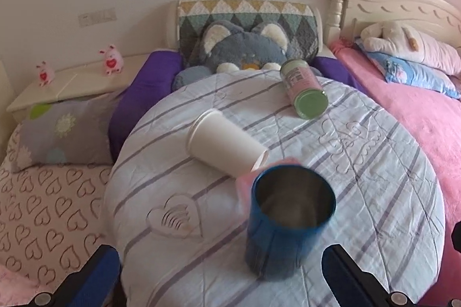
* **the white paper cup at pixel (218, 143) span across:** 60 millimetres
* **range to the grey plush toy:** 935 millimetres
* **the white paper cup at pixel (218, 143) measured length:** 96 millimetres
* **the grey plush toy at pixel (229, 48) ↔ the patterned cushion at pixel (196, 14) distance:** 274 millimetres
* **the blue cup at pixel (294, 202) camera distance:** 200 millimetres
* **the white paper cup at pixel (218, 143) distance from viewpoint:** 300 millimetres
